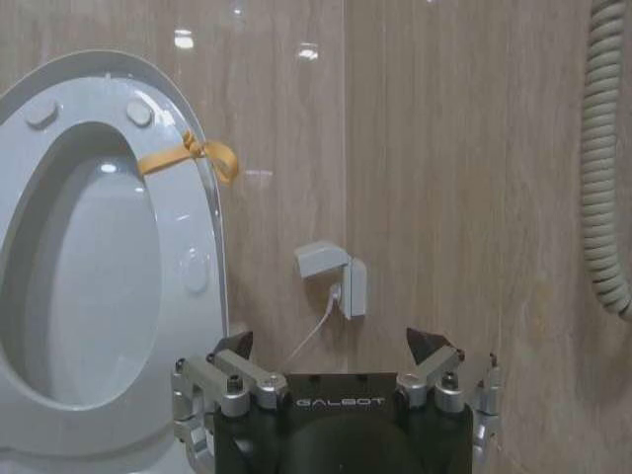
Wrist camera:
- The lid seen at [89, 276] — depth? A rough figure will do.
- In this image, the depth of the lid seen at [89, 276] is roughly 49 centimeters.
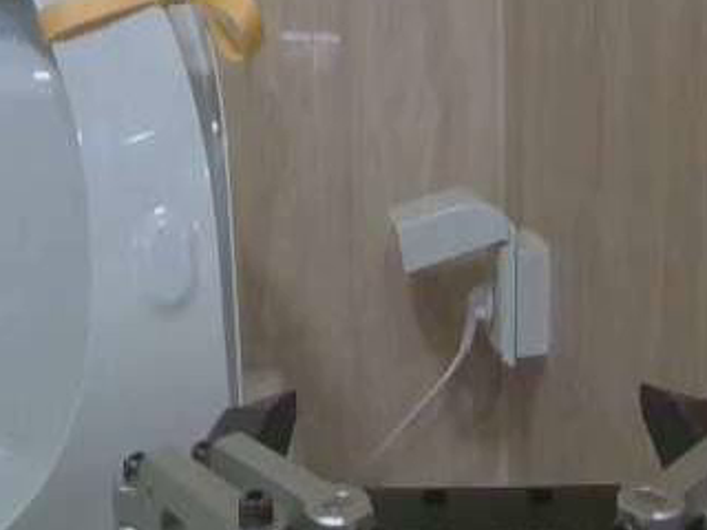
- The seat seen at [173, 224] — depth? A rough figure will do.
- In this image, the depth of the seat seen at [173, 224] is roughly 46 centimeters.
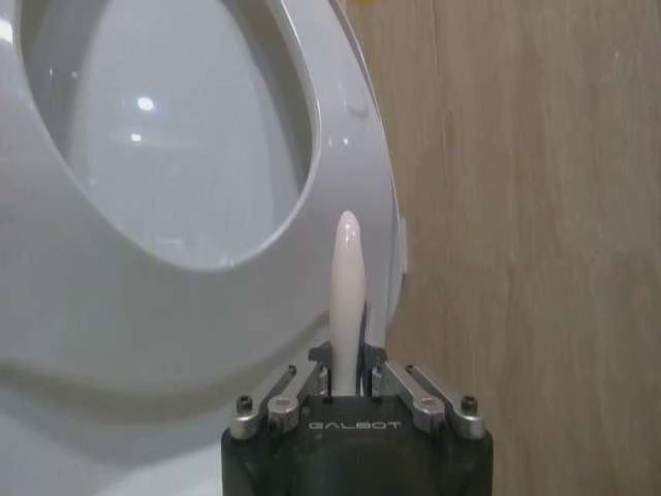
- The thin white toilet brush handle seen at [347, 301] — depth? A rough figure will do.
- In this image, the depth of the thin white toilet brush handle seen at [347, 301] is roughly 18 centimeters.
